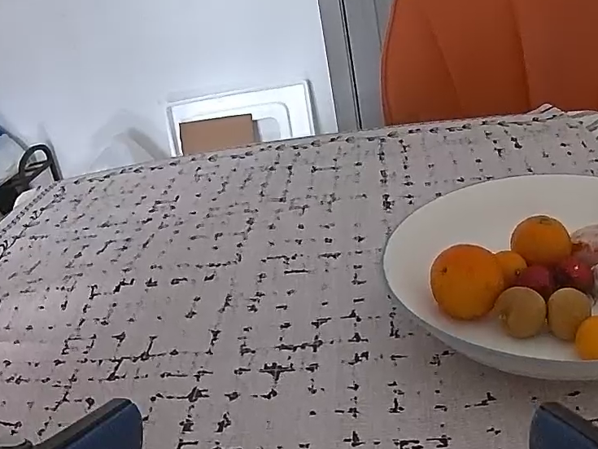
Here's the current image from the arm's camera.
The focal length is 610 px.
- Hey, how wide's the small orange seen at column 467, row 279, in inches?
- 1.5 inches
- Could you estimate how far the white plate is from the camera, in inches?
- 15.6 inches
